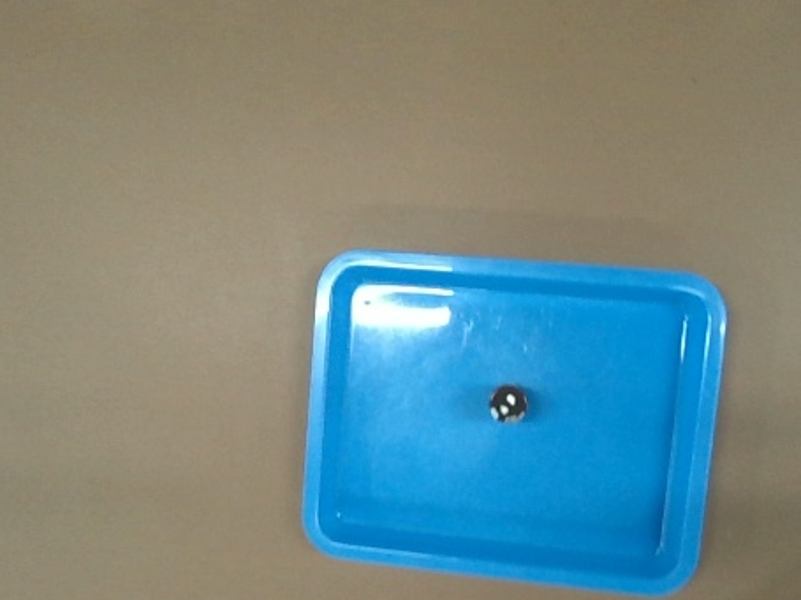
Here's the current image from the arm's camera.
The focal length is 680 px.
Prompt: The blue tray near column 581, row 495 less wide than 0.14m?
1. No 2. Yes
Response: 1

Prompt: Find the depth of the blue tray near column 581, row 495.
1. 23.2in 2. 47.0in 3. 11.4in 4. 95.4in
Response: 1

